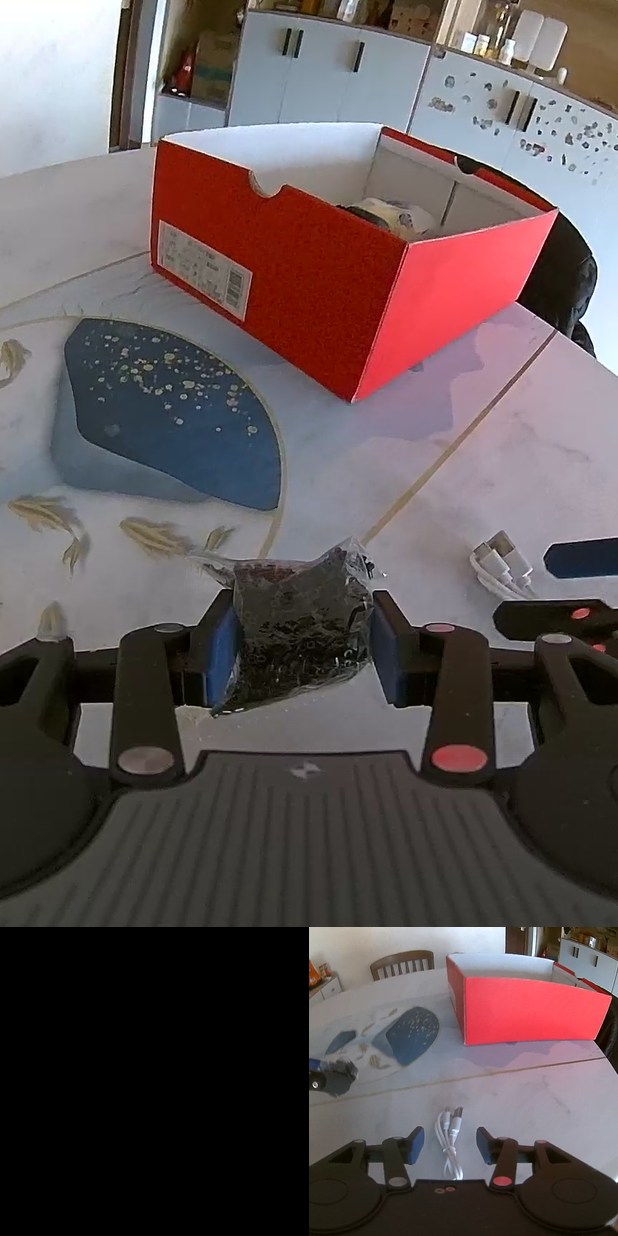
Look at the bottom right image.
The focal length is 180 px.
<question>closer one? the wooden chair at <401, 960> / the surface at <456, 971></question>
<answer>The surface at <456, 971> is the nearer one.</answer>
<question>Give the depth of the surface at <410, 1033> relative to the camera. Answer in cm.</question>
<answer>29.7 centimetres from the camera.</answer>
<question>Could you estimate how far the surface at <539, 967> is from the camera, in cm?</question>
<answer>Close to 35.3 centimetres.</answer>
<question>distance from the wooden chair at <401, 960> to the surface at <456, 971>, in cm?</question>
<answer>About 108.4 centimetres.</answer>
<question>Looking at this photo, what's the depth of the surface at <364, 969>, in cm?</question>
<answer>It's about 95.9 centimetres away.</answer>
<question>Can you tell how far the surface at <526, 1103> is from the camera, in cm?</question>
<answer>About 20.2 centimetres.</answer>
